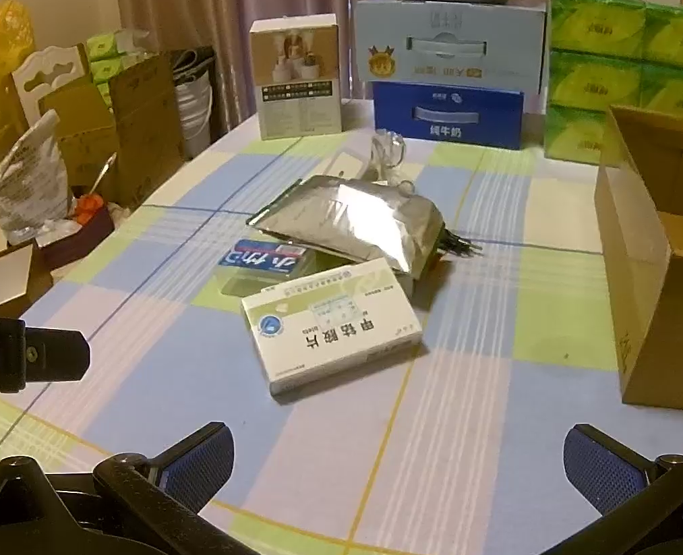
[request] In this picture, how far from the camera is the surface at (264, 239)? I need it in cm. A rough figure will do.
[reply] The depth is 54 centimetres.
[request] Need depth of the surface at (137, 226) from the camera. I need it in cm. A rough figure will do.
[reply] Roughly 60 centimetres.
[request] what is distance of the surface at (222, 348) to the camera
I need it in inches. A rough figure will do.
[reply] 16 inches.
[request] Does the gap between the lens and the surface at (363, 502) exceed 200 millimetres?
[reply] yes
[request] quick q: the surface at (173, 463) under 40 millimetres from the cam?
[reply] no
